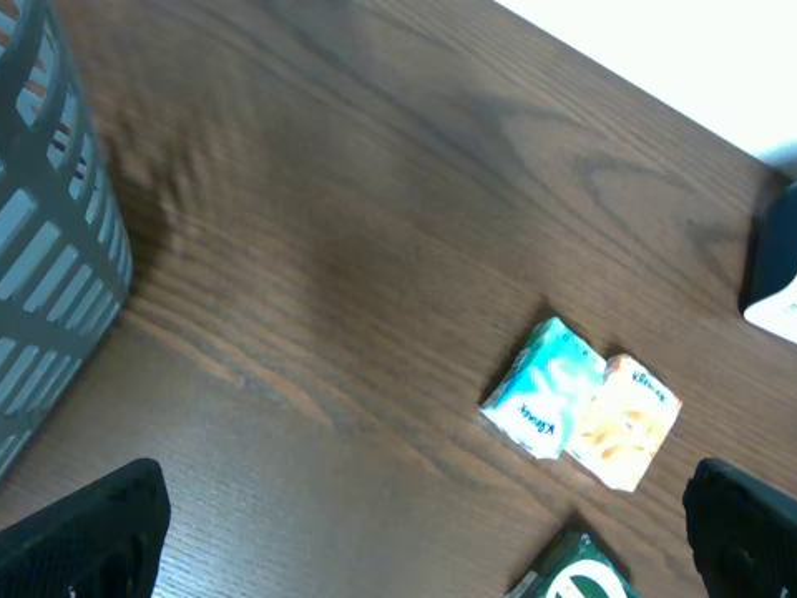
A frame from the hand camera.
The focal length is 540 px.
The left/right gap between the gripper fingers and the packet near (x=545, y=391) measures 7.6 cm right.
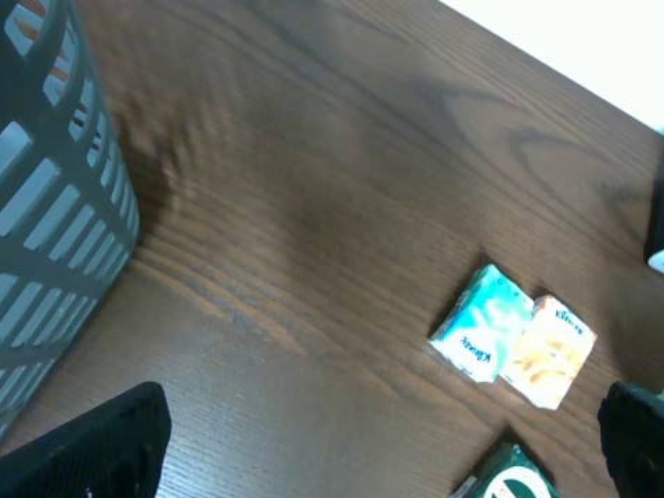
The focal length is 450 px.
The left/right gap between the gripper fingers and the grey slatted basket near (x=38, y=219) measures 12.7 cm left.
